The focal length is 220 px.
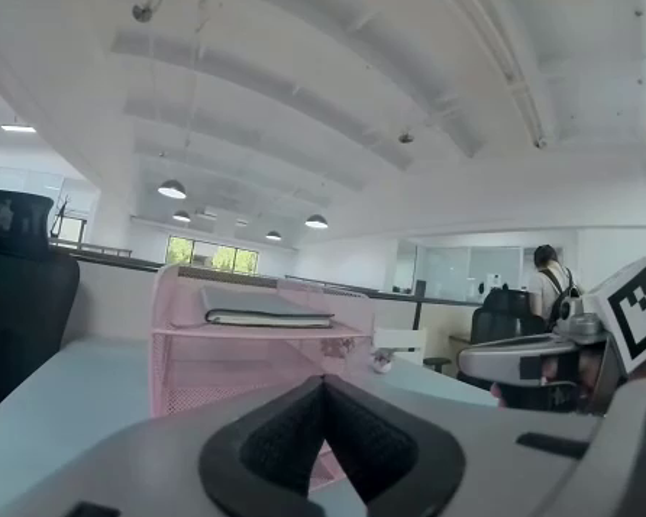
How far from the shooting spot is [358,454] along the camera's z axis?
0.234 feet

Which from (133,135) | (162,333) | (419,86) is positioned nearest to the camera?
(162,333)

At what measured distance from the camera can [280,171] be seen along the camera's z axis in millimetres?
4355

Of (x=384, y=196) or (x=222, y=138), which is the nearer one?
(x=222, y=138)

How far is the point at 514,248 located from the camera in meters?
3.377

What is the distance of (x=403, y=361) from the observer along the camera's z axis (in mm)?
866

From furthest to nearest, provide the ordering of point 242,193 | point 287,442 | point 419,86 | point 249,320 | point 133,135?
point 242,193 → point 133,135 → point 419,86 → point 249,320 → point 287,442

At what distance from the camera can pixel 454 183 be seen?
3311mm

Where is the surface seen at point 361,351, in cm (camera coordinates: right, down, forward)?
(5.1, 12.2, 27.4)

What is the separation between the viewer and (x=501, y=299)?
3.797 ft

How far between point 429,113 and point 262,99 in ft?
7.572

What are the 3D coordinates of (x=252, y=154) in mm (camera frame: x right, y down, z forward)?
(-1331, -2003, 3856)

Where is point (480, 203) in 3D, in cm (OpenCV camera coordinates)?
(246.0, -87.2, 298.4)

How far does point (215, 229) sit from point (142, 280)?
504.5 cm

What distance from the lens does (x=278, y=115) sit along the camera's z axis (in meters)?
3.060

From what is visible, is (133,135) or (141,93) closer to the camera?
(141,93)

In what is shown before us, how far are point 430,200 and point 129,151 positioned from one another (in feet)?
19.143

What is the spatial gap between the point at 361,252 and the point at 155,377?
479.5 centimetres

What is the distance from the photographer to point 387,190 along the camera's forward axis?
4.348 m

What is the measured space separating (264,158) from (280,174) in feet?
1.805

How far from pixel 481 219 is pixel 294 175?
11.794 feet

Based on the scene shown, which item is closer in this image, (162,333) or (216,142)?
(162,333)

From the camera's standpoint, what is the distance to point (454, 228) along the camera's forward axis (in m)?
3.300
